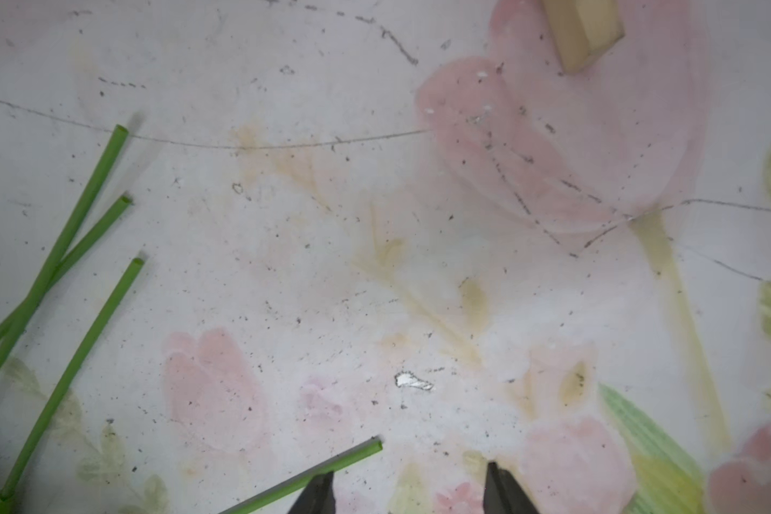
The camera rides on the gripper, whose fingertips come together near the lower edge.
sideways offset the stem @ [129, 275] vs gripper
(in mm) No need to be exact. left 134
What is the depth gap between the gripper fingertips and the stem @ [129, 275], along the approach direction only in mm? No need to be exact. 93
